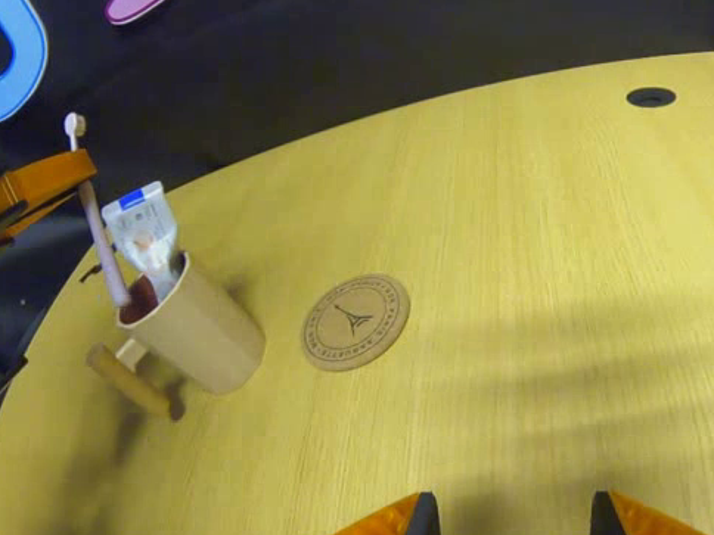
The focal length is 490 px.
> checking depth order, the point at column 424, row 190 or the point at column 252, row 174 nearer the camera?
Pretty sure it's the point at column 424, row 190.
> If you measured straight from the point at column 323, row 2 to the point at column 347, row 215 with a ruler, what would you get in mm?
About 306 millimetres.
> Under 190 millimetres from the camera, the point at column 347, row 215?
No.
